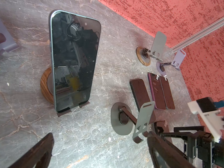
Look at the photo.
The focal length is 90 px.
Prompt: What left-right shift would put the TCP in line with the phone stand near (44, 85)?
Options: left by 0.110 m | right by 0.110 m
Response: left by 0.110 m

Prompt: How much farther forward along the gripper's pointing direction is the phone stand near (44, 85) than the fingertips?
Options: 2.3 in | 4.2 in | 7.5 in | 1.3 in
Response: 4.2 in

